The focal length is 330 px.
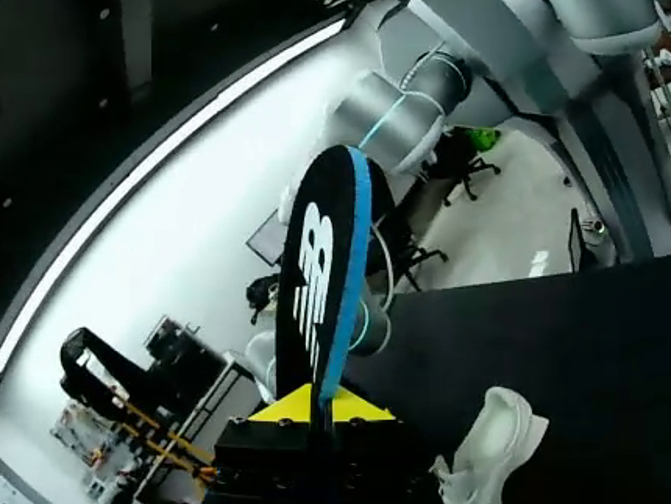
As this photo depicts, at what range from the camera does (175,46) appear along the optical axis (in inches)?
105.99

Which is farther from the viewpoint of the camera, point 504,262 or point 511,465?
point 504,262

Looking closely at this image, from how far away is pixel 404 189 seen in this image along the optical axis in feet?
13.680

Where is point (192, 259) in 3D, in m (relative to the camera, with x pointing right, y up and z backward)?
(-1.381, -0.071, -2.990)

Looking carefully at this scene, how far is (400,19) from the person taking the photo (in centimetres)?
55.1

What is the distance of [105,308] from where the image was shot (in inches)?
101.25

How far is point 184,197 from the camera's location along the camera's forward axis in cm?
305.9

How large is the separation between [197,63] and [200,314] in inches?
103.67

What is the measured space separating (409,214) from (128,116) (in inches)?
130.45

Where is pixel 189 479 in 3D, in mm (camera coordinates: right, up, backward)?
(-1440, -2266, -2472)

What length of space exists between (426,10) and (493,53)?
135 mm

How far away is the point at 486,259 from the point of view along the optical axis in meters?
2.090

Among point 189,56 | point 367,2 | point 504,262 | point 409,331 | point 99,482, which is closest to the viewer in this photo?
point 409,331

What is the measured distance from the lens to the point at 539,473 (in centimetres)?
32.5

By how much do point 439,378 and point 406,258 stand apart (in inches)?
82.55

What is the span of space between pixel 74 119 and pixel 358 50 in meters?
3.914

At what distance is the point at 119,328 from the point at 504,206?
139.87 inches

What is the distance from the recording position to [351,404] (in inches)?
3.89

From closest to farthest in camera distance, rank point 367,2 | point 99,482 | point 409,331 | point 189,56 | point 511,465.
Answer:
1. point 511,465
2. point 409,331
3. point 99,482
4. point 189,56
5. point 367,2

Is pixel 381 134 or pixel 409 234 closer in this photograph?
pixel 381 134

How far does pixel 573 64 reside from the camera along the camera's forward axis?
1.228ft

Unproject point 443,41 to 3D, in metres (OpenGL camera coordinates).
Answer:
(0.213, 0.410, -0.522)
